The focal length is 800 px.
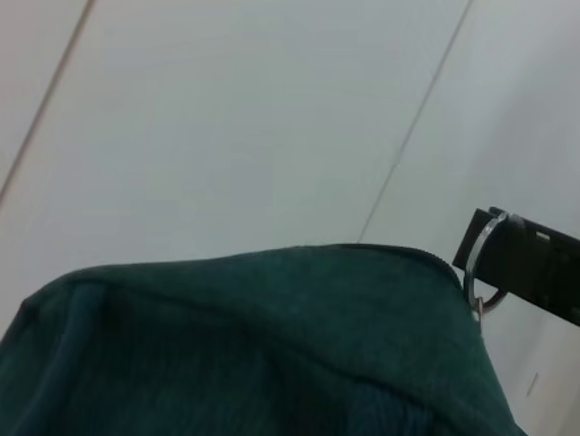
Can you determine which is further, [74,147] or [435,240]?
[435,240]

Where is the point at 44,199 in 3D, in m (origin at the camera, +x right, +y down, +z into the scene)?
(-0.140, -0.011, 0.467)

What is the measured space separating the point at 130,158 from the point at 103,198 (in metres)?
0.029

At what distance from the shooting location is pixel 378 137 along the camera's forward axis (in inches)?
28.04

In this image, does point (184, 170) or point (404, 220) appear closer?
point (184, 170)

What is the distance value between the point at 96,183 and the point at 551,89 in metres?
0.654

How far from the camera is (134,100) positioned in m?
0.489

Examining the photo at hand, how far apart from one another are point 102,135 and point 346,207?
0.287m

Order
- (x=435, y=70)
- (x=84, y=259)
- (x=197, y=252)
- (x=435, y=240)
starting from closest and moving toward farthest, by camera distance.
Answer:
(x=84, y=259) < (x=197, y=252) < (x=435, y=70) < (x=435, y=240)

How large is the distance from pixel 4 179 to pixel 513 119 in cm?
63.1

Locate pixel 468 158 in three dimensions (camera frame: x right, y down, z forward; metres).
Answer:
(0.191, -0.064, 0.866)

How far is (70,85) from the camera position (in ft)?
1.485

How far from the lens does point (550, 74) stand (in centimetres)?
94.8

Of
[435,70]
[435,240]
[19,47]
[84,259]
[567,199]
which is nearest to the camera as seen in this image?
[19,47]

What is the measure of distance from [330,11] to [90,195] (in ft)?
0.757

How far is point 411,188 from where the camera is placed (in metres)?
0.795

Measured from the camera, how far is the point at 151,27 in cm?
47.9

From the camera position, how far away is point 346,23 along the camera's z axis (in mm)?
618

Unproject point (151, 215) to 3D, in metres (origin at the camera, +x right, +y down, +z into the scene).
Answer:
(-0.091, -0.002, 0.536)

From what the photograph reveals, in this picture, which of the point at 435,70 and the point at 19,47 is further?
the point at 435,70

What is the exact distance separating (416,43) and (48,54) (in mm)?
364

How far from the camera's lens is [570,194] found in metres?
1.161

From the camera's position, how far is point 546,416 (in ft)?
5.015
